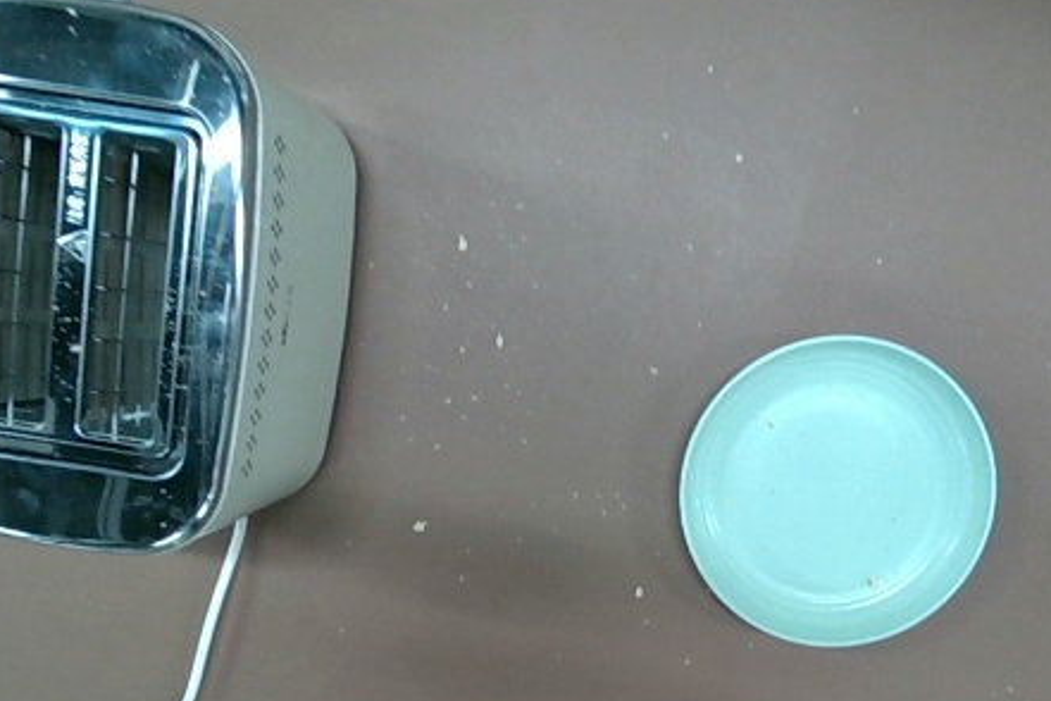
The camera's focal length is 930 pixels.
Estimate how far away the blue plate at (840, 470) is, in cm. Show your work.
Physical span ≈ 19.7 cm
Edge pixels: (680, 491), (994, 491)
Span in the image = 994 − 680 = 314 px
Depth = focal length × physical span / span in the image = 930 × 19.7 / 314 = 58.3 cm
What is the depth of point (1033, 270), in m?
0.579
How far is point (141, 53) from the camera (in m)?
0.396
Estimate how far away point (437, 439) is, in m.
0.604
